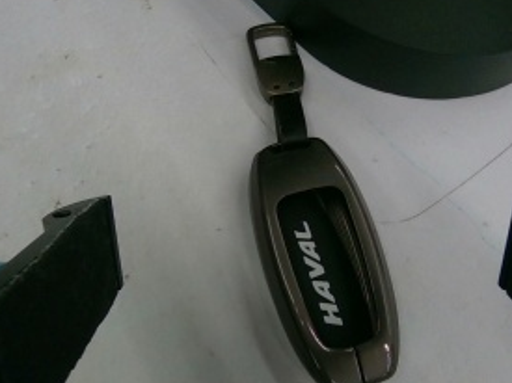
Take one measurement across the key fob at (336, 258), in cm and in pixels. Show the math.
True span ~ 3.9 cm
Endpoints: (269, 281), (379, 244)
Span in the image = sqrt((379 - 269)**2 + (281 - 244)**2) = 116 px
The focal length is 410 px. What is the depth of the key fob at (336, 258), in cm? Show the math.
Depth = focal length * true span / span in the image = 410 * 3.9 / 116 = 13.8 cm
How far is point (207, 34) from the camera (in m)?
0.191
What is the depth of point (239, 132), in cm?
17.1
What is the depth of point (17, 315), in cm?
6.0
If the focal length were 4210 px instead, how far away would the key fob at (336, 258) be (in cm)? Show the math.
Depth = focal length * true span / span in the image = 4210 * 3.9 / 116 = 141.5 cm
